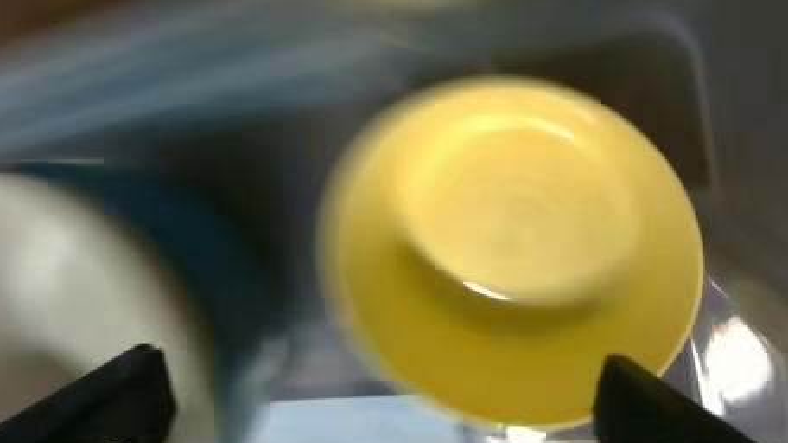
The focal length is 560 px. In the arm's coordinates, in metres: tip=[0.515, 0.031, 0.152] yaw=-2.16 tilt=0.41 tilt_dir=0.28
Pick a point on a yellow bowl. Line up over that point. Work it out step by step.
Yellow bowl: at (512, 243)
Where the gripper would land: (491, 217)
Gap right in the image ≈ 0.009 m
Gap up in the image ≈ -0.011 m
Image right, in the arm's axes = (cos(yaw), sin(yaw)) = (cos(-2.16), sin(-2.16)) = (-0.556, -0.831)
Image up, in the arm's axes = (-sin(yaw), cos(yaw)) = (0.831, -0.556)
Move = gap right * image right + gap up * image up = 0.009 * (-0.556, -0.831) + (-0.011) * (0.831, -0.556) = (-0.014, -0.001) m
Goal = tip + move = (0.515, 0.031) + (-0.014, -0.001) = (0.501, 0.030) m
Distance to move = sqrt((-0.014)^2 + (-0.001)^2) = 0.014 m
Lined up before moving (within 0.02 m)? 0.014 < 0.02, so yes
